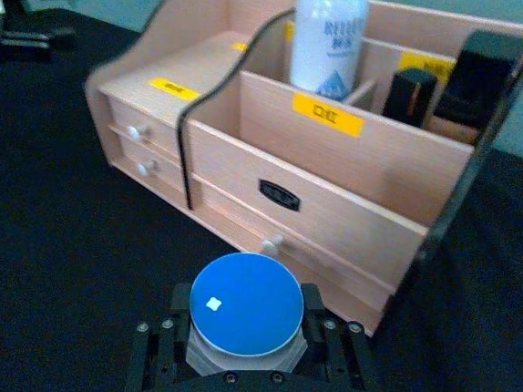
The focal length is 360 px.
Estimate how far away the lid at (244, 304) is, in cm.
14.5
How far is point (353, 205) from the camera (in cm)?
18.4
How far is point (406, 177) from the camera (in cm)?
21.7
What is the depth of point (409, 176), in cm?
21.6
